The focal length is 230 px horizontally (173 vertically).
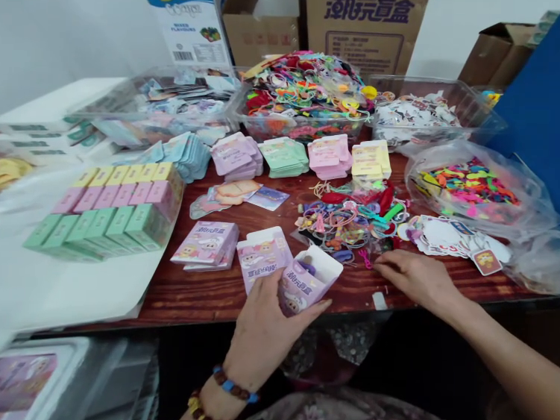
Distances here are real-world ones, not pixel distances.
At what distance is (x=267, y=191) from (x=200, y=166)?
171 millimetres

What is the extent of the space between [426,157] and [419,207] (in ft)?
0.47

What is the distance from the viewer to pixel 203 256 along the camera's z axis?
0.41m

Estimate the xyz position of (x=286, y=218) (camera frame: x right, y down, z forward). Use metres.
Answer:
(0.016, 0.022, 0.483)

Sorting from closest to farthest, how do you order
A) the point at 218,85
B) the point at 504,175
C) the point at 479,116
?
the point at 504,175, the point at 479,116, the point at 218,85

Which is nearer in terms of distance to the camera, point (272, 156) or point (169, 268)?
point (169, 268)

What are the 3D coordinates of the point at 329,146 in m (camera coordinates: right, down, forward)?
(0.110, -0.189, 0.503)

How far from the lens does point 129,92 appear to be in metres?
0.76

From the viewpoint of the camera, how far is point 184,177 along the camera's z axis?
1.857 feet

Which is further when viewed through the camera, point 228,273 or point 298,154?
point 298,154

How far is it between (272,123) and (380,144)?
0.888 feet

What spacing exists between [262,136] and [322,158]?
212mm

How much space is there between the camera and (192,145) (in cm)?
57.7

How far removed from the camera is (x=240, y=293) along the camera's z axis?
0.40 meters

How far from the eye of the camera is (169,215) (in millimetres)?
498

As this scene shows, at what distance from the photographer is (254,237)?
460mm

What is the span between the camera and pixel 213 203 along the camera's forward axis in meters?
0.54

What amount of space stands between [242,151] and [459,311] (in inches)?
20.87

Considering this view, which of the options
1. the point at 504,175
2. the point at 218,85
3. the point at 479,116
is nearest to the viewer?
the point at 504,175

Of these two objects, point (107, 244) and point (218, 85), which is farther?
point (218, 85)

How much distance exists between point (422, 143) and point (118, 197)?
25.80 inches

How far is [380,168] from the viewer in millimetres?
468

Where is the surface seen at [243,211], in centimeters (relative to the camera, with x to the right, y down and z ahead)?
(-6.9, 0.2, 51.1)
